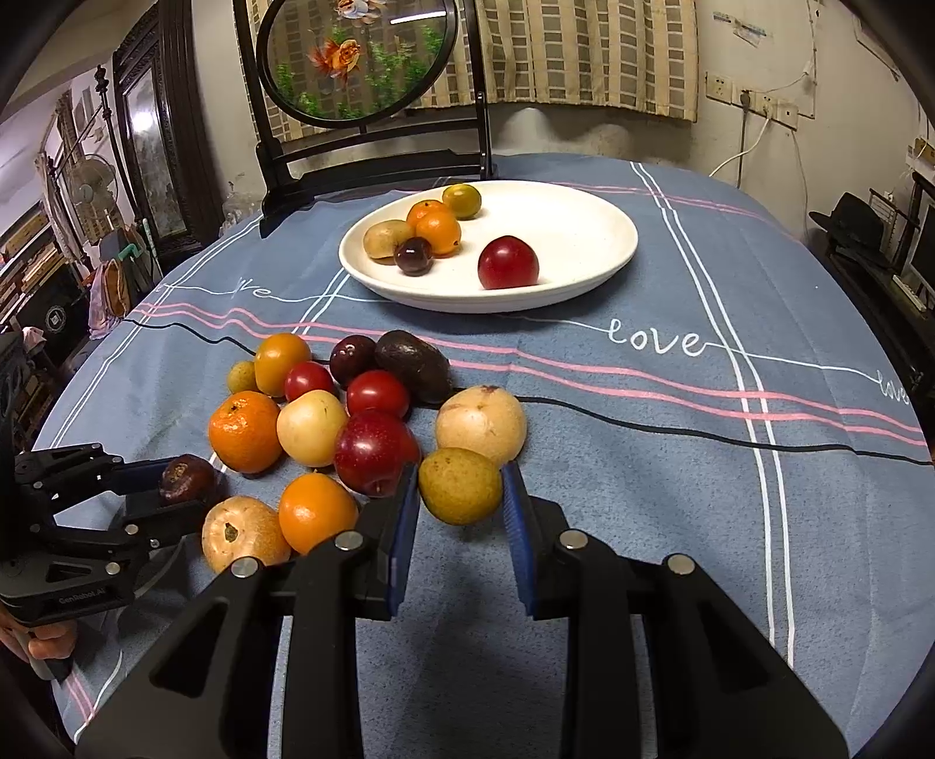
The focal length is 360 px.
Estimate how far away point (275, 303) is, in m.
0.294
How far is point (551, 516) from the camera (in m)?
0.090
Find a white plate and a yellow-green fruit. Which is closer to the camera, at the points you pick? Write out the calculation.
White plate: at (582, 238), depth ≈ 29.5 cm
Yellow-green fruit: at (459, 483), depth ≈ 10.9 cm
Compare the depths: 10.9 < 29.5
Closer: yellow-green fruit
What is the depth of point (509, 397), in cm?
15.9
